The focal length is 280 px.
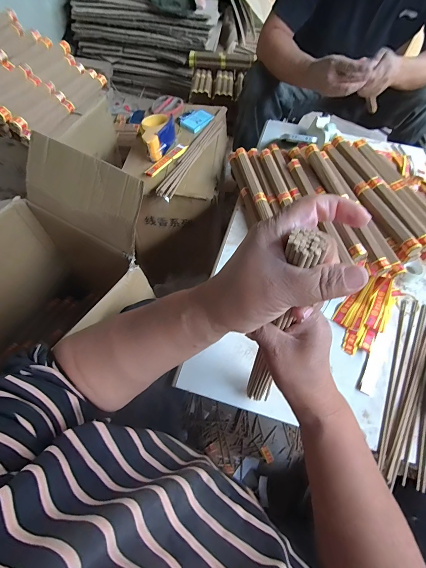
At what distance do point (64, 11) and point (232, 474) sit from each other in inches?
84.70

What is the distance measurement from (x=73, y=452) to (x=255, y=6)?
2.301 m

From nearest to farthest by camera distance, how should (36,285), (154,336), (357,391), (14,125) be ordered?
1. (154,336)
2. (357,391)
3. (14,125)
4. (36,285)

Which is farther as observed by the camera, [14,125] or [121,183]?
[14,125]

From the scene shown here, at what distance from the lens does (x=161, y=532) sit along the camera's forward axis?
19.1 cm

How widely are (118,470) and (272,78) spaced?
104.1 cm

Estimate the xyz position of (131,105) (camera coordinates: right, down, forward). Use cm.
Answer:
(-45.8, -100.4, 158.6)

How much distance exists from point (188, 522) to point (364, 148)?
30.48 inches

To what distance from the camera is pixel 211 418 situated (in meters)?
0.807

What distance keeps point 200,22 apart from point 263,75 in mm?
837

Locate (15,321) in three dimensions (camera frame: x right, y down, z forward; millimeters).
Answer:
(-575, 110, 820)

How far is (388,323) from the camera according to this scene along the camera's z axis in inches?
20.12

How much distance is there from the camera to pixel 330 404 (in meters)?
0.237

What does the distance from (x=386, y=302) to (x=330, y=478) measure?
36.8cm

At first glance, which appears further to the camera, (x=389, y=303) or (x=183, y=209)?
(x=183, y=209)

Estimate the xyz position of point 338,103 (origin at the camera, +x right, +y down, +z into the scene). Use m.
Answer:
(0.475, -0.683, 1.066)

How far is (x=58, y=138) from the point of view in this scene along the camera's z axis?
76.3cm

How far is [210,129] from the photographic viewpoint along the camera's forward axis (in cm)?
83.1

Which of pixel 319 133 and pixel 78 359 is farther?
pixel 319 133

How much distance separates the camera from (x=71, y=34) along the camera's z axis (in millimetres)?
1473

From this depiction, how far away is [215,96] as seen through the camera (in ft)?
3.938

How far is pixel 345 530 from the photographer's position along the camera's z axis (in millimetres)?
224

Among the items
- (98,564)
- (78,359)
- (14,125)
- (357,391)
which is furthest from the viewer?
(14,125)
